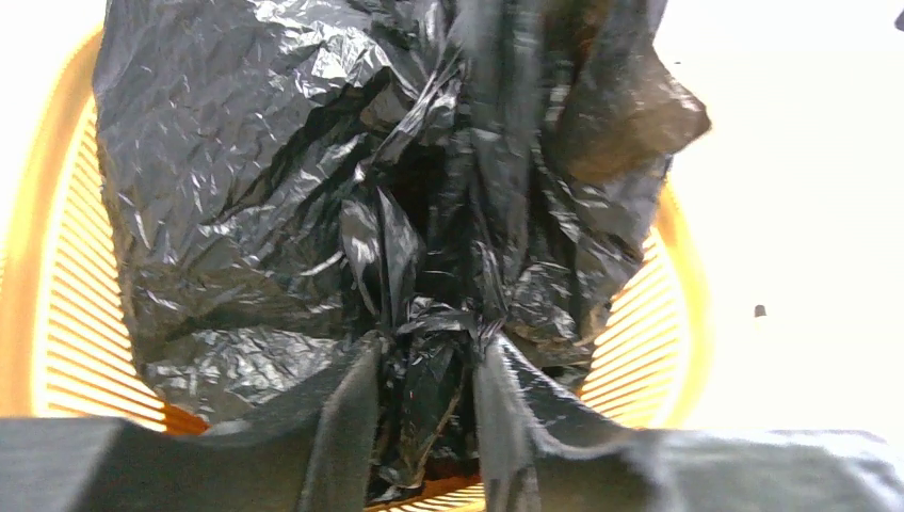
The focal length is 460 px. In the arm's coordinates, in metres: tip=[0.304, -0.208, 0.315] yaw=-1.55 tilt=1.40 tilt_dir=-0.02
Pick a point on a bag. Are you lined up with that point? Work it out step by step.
Bag: at (428, 373)
Where the gripper would land if lowered straight down: (434, 335)
Error right in the image ≈ -0.003 m
Error up in the image ≈ -0.017 m
Image right, in the arm's axes = (cos(yaw), sin(yaw)) = (cos(-1.55), sin(-1.55)) = (0.021, -1.000)
Image up, in the arm's axes = (-sin(yaw), cos(yaw)) = (1.000, 0.021)
Move = error right · image right + error up · image up = -0.003 · (0.021, -1.000) + (-0.017) · (1.000, 0.021) = (-0.017, 0.003) m
Target = tip + move = (0.304, -0.208) + (-0.017, 0.003) = (0.287, -0.205) m
Length of the move = √((-0.017)² + 0.003²) = 0.017 m
Lined up (within 0.02 m)? 0.017 < 0.02, so yes
